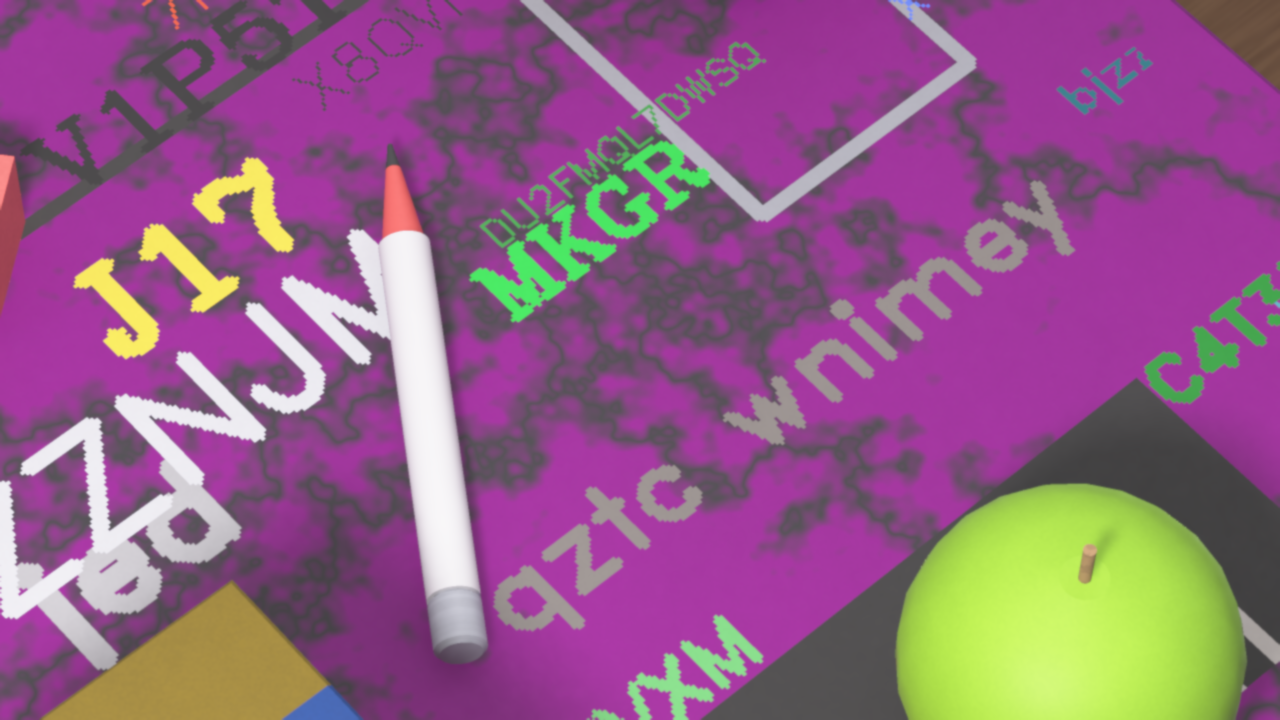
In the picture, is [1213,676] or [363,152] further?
[363,152]

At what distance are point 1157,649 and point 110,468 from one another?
21.6cm

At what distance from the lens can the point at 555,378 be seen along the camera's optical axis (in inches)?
37.77

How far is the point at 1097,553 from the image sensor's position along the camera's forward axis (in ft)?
2.857

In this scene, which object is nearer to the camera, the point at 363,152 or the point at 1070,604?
the point at 1070,604

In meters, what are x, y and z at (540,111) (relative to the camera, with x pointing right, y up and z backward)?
(-0.021, 0.051, -0.994)

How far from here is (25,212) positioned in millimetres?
979

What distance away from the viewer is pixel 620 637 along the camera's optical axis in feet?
3.045

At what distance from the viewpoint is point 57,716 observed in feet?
2.711

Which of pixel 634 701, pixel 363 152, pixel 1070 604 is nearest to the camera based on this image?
pixel 1070 604

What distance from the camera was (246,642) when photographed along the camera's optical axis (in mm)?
835

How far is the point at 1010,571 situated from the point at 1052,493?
0.022 m

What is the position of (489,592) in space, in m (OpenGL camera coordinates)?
(-0.029, -0.045, -0.933)

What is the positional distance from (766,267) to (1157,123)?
0.089 metres

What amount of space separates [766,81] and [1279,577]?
0.154 m

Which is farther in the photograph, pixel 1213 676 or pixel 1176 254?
pixel 1176 254

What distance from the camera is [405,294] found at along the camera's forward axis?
0.957 m

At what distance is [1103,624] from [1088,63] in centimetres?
17.7

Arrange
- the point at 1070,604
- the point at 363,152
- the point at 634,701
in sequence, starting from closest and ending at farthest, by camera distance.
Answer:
1. the point at 1070,604
2. the point at 634,701
3. the point at 363,152

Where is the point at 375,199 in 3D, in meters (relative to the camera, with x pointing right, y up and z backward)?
(-0.054, 0.033, -0.982)

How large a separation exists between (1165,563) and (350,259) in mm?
193

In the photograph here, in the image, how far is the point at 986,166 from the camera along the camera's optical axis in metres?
0.988

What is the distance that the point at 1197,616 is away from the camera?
87.1cm
